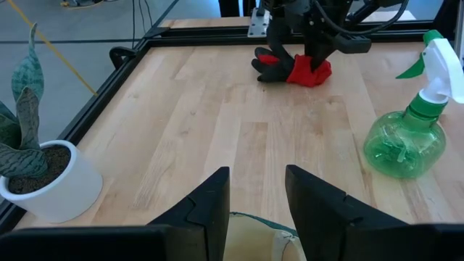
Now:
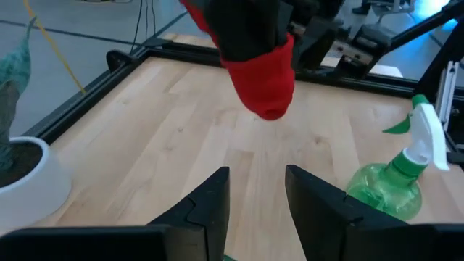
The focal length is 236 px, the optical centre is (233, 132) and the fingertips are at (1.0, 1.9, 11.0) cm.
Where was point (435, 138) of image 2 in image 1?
[452, 73]
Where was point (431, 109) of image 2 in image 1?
[445, 43]
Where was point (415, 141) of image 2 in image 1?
[431, 81]
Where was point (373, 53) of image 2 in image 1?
[378, 2]
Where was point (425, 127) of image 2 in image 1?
[441, 64]
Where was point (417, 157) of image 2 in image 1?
[435, 97]
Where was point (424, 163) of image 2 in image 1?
[443, 101]
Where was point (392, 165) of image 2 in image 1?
[410, 110]
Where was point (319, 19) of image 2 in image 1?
out of view
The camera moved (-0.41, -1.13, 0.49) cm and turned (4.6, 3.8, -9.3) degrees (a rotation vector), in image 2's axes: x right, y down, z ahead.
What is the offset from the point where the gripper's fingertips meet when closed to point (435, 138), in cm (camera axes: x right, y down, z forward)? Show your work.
Same point in image 1: (452, 73)
Lens distortion: small, but there's too little parallax to triangulate reliably
Estimated depth ≈ 24.5 cm
Right of the camera ≈ 21.3 cm
Down from the camera ≈ 0.6 cm
Offset = (right, down, depth) − fingertips = (21.3, 0.6, 24.5) − (1.0, 1.9, 11.0) = (20.3, -1.3, 13.5) cm
Between the fingers? no
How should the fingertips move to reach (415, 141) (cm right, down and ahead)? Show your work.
Same point in image 1: (431, 81)
Lens distortion: small
Without the rotation = (431, 81) rotated by (-4.6, -3.8, 9.3) degrees = (408, 132)
Disparity in y = 132 − 141 = -9 px, too small to triangulate
Estimated depth ≈ 26.8 cm
Right of the camera ≈ 20.9 cm
Down from the camera ≈ 1.0 cm
Offset = (right, down, depth) − fingertips = (20.9, 1.0, 26.8) − (1.0, 1.9, 11.0) = (19.9, -0.9, 15.8) cm
Between the fingers? no
